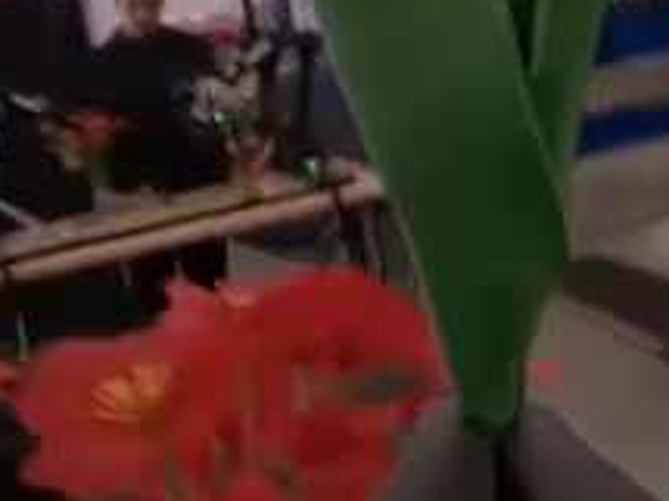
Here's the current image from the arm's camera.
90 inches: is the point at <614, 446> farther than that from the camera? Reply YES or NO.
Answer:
YES
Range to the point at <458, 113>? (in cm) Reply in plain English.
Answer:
From the lens, the point at <458, 113> is about 9 centimetres away.
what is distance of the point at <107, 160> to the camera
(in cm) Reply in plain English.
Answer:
The point at <107, 160> appears at a camera distance of 300 centimetres.
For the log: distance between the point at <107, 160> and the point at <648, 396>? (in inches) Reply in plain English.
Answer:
As the crow flies, the point at <107, 160> to the point at <648, 396> is 70 inches.
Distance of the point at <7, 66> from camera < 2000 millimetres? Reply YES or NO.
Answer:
NO
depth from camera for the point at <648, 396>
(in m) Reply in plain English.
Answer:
Measured from the camera, the point at <648, 396> is 3.02 metres away.
